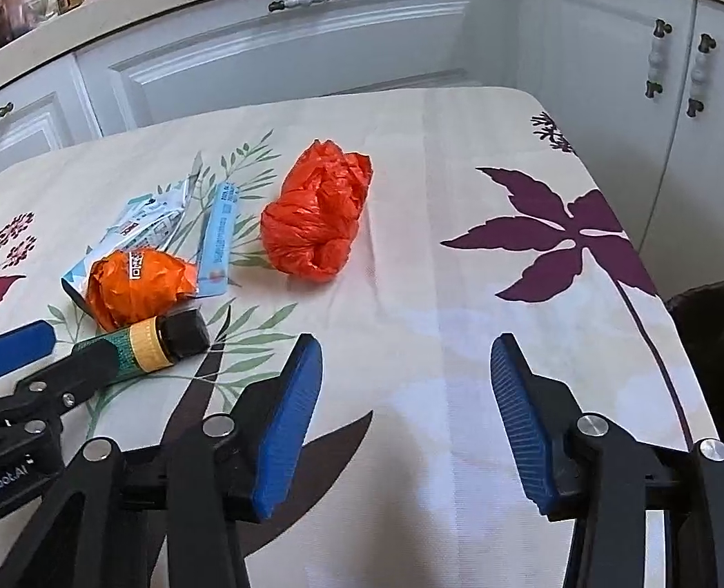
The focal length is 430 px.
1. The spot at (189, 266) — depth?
20.4 centimeters.
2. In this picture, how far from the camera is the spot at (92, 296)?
18.9 centimeters.
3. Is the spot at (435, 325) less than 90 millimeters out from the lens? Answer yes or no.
No.
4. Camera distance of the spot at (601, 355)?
15.6 centimeters.
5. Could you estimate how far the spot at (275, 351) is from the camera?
18.6 centimeters.
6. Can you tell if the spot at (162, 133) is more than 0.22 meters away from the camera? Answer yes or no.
Yes.
